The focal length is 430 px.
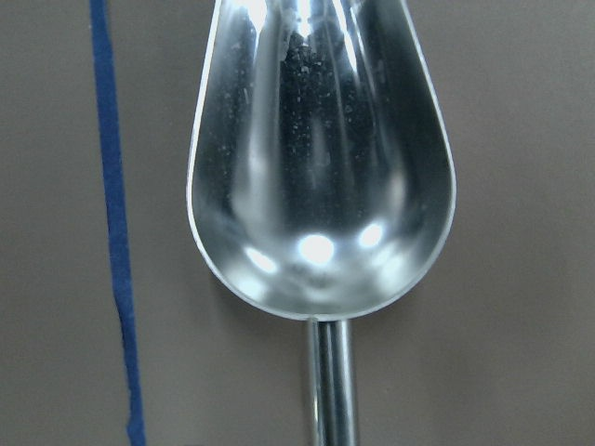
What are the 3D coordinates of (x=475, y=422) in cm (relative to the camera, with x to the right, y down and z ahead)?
(8.3, 9.5, 20.3)

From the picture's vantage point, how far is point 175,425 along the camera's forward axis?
21.1 centimetres

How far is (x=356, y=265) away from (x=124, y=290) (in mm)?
114

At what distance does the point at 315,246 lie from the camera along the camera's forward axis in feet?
0.597

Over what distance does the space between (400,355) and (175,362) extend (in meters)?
0.108

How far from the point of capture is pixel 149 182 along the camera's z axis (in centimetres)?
20.5

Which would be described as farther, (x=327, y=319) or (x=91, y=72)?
(x=91, y=72)

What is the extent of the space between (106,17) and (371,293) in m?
0.175

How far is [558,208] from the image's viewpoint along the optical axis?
0.196 metres

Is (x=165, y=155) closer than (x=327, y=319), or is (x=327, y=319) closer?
(x=327, y=319)

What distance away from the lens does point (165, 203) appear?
205 mm

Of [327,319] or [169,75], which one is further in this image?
[169,75]

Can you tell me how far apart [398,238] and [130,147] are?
0.131 m

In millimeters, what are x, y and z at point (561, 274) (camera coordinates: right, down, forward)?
(120, 24, 197)

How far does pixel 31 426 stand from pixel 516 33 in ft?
0.983

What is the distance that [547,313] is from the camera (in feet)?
0.651

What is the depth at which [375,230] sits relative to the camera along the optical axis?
182 millimetres

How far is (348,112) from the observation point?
0.189 m

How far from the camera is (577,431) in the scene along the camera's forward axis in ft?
0.657

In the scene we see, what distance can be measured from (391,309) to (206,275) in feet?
0.293

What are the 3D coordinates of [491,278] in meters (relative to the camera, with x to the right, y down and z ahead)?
(0.089, 0.026, 0.199)
